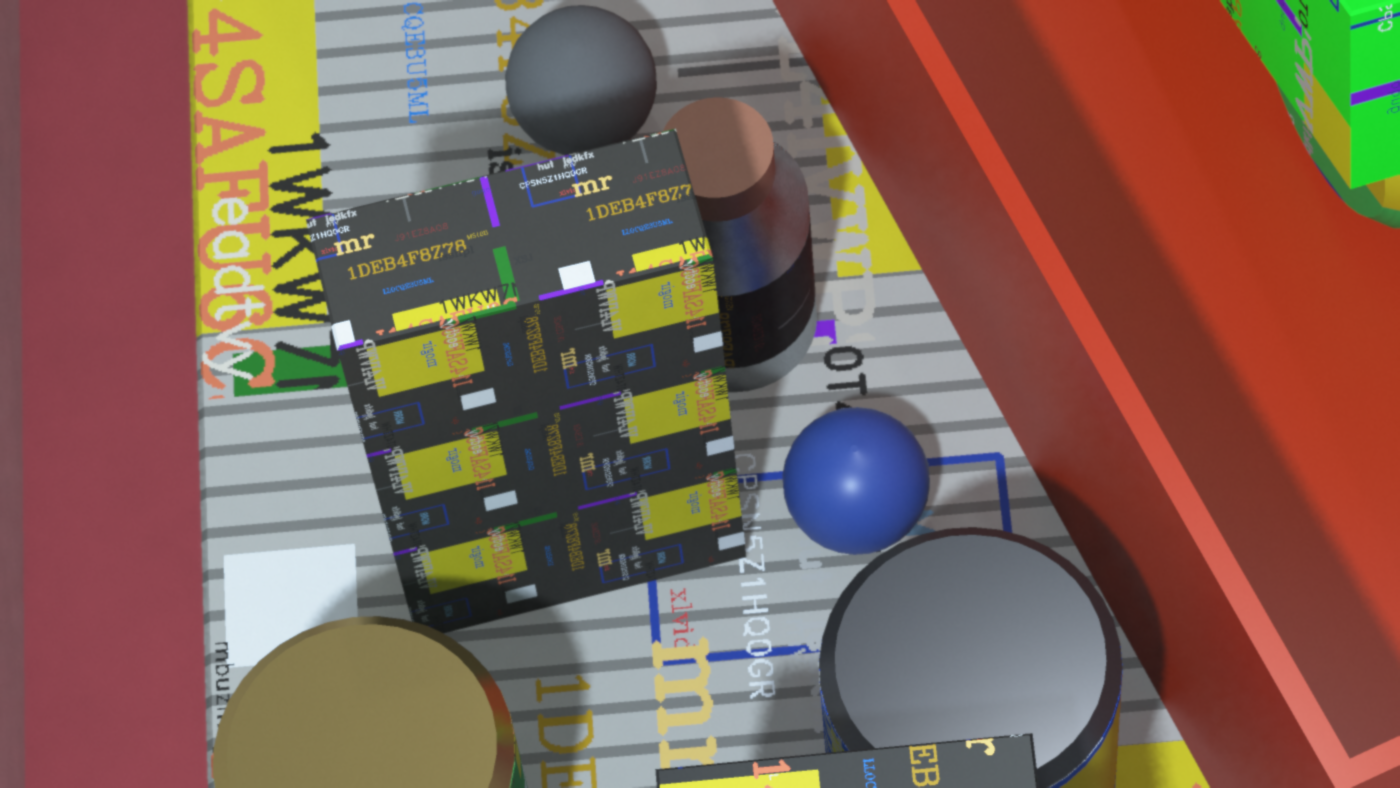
So how far away from us is the bottle at <752, 238> in this picture (centimetres)? A rough figure will do. Don't use digits.
One hundred twenty-four centimetres.
Looking at the ball at <856, 480>, how wide is it (centimetres)? A rough figure will do. Don't use digits.
Four centimetres.
How far does the camera sit from the ball at <856, 480> (centimetres)? A rough figure will do. Don't use digits.
One hundred twenty-five centimetres.
dist the ball at <856, 480> to the bottle at <752, 238> (centimetres)? A rough figure will do. Don't use digits.
Seven centimetres.
